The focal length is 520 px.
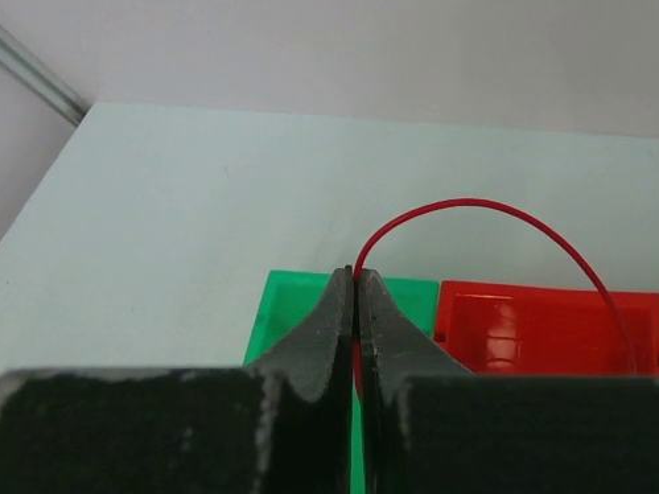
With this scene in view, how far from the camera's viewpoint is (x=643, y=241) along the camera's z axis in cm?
34.7

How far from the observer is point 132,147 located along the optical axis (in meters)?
0.629

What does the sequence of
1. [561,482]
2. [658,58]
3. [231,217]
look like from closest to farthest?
[561,482]
[658,58]
[231,217]

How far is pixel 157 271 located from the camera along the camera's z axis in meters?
0.516

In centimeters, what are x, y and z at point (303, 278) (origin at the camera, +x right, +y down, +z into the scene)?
(-1.8, 1.9, 34.5)

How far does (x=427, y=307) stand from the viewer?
0.303 m

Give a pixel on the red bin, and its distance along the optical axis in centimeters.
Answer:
(554, 326), 29.3 centimeters

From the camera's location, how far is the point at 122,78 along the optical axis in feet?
2.016

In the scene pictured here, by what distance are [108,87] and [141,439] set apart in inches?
27.86

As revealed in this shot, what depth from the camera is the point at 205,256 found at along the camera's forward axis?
0.501m

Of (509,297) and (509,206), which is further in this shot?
(509,206)

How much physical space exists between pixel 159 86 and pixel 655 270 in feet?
1.755

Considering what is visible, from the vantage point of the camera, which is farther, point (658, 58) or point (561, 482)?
point (658, 58)

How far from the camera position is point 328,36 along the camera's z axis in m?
0.412

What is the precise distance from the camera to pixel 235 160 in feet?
1.801

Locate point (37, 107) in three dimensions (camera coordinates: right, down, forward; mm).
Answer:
(-392, -188, 697)

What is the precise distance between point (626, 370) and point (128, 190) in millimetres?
519

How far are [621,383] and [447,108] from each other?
43.6 centimetres
